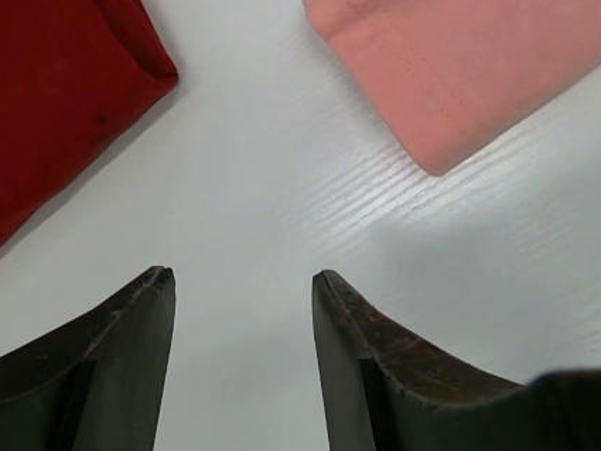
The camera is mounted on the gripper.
Estimate the real-world distance between the surface at x=422, y=388 and the surface at x=405, y=208. Use cm. A rough figure will do.
Answer:
It's about 16 centimeters.
In this picture, how far from the camera is the surface at x=470, y=396, in cm? A rough figure will do.
Answer:
Around 6 centimeters.
From where the camera stands, is the surface at x=405, y=208 or the surface at x=156, y=351 closer?
Answer:
The surface at x=156, y=351 is closest.
Depth to the surface at x=349, y=249, please. Use cm. A rough figure will do.
Answer:
Its depth is about 24 centimeters.
Looking at this photo, what's the depth of the surface at x=345, y=181, in cm? A rough figure will do.
Answer:
Roughly 24 centimeters.
